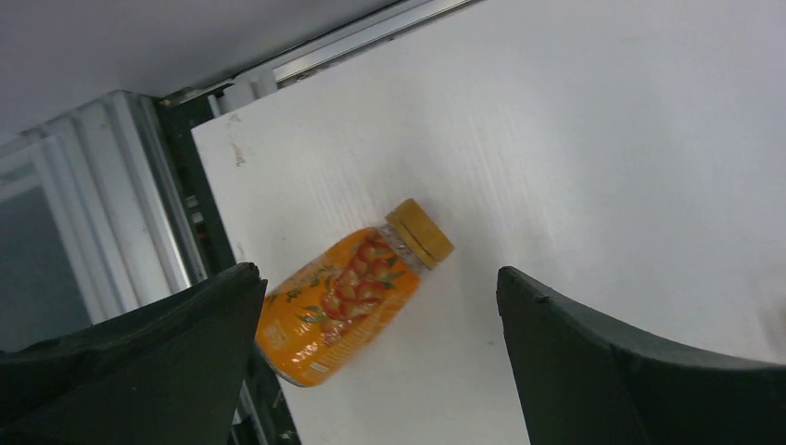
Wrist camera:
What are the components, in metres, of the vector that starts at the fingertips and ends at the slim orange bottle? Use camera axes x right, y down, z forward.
(-0.027, 0.026, 0.058)
